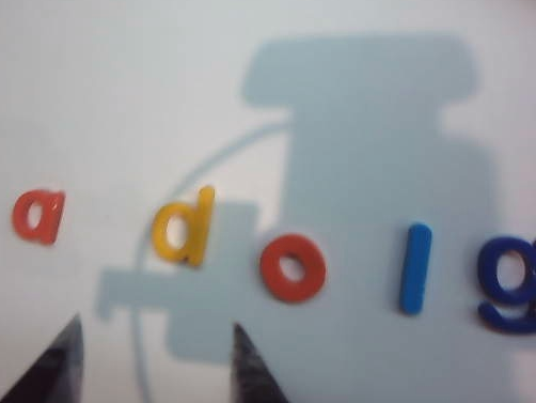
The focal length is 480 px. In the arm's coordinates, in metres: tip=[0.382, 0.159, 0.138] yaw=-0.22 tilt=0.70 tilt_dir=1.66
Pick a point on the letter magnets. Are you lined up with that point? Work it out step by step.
Letter magnets: at (184, 226)
Spot straight below the gripper: (244, 266)
Offset right in the image ~ -0.025 m
Offset up in the image ~ 0.015 m
Image right, in the arm's axes = (cos(yaw), sin(yaw)) = (cos(-0.22), sin(-0.22)) = (0.976, -0.218)
Image up, in the arm's axes = (-sin(yaw), cos(yaw)) = (0.218, 0.976)
Move = offset right * image right + offset up * image up = -0.025 * (0.976, -0.218) + 0.015 * (0.218, 0.976) = (-0.021, 0.020) m
Goal = tip + move = (0.382, 0.159) + (-0.021, 0.020) = (0.361, 0.179) m
Distance to move = sqrt((-0.021)**2 + 0.020**2) = 0.029 m
Lined up (within 0.02 m)? 0.029 >= 0.02, so no
